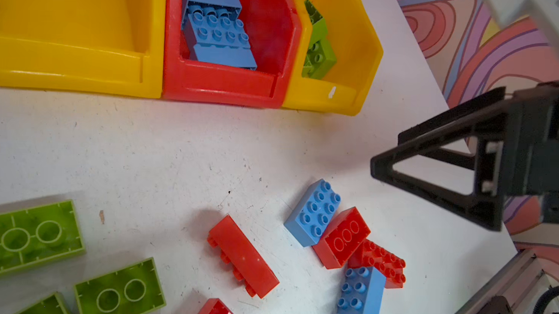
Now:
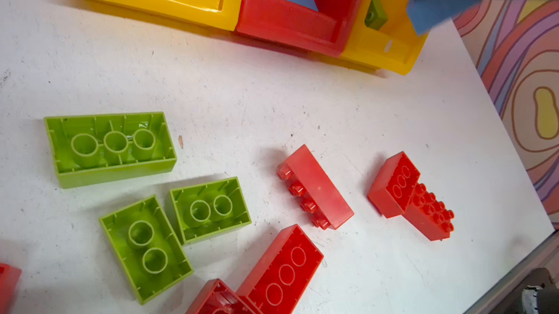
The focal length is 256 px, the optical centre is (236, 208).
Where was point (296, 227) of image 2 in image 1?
[218, 301]
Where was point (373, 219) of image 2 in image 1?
[315, 271]
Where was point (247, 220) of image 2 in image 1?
[161, 303]
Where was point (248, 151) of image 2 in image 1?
[178, 217]
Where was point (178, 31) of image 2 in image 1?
[107, 97]
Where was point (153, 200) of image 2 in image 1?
[53, 298]
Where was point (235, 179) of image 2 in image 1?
[150, 260]
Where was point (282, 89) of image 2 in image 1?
[221, 144]
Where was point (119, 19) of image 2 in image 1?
[39, 94]
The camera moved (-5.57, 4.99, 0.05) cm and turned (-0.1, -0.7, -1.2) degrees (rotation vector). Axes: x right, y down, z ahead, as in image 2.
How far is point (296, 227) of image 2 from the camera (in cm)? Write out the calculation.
Match in image 1: (218, 301)
Lens distortion: small, but non-square pixels can throw off triangulation
Estimated depth ≈ 18.4 cm
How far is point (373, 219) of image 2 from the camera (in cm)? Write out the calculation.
Match in image 1: (315, 271)
Lens distortion: small
Without the rotation = (315, 271) rotated by (0.1, 0.7, 1.2) degrees = (317, 272)
Shift in x = 317 − 373 = -56 px
Pixels from centre = 317 − 236 = 81 px
Depth = (focal length × move right − pixels from centre × move ahead) / shift = (256 × (-5.57) − 81 × 0.05) / (-56) = (-1425.92 − 4.05) / (-56) = -1429.97 / (-56) = 25.5 cm
